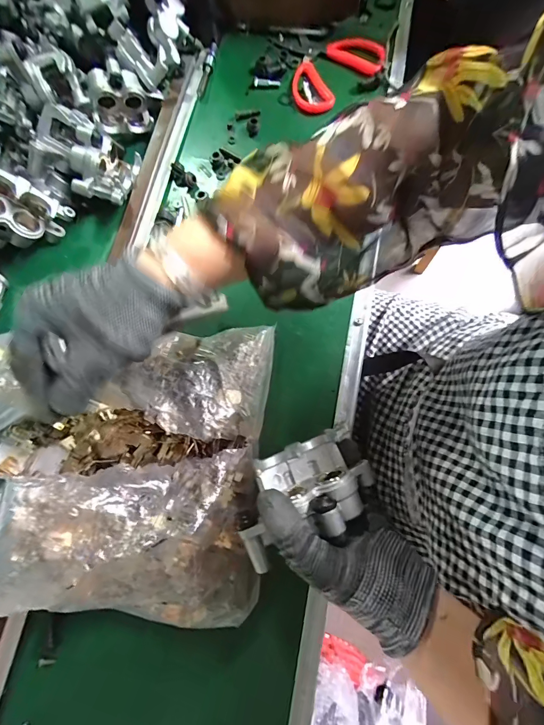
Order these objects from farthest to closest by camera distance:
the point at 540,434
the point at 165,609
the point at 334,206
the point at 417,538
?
the point at 417,538 > the point at 165,609 > the point at 334,206 > the point at 540,434

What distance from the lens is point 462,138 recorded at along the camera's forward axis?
0.199 m

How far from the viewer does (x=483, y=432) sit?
0.221 meters

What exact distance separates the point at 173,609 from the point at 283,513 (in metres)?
0.150

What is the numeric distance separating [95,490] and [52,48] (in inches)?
21.51

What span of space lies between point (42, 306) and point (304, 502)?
0.209m

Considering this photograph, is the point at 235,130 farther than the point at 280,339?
Yes

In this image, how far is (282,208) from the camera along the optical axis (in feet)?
0.685

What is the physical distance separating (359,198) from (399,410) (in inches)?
10.46

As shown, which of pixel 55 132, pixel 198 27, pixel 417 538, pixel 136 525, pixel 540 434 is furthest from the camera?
pixel 198 27

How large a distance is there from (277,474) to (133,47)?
55.7 centimetres

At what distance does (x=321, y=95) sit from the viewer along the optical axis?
0.446 meters

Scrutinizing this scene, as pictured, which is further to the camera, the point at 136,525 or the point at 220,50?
the point at 220,50

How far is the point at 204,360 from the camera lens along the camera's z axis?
312 millimetres

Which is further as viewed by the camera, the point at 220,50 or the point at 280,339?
the point at 220,50

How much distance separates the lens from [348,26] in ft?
1.582

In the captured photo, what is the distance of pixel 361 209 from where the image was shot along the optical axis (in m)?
0.210

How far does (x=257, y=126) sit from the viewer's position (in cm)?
44.5

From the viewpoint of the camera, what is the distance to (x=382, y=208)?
21.2cm

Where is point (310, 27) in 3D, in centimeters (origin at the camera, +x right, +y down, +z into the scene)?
(5.5, -48.3, 48.6)

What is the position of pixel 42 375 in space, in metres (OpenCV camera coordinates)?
(-0.151, 0.009, 0.222)

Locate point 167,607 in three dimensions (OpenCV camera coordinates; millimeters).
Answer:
(-86, 201, 277)
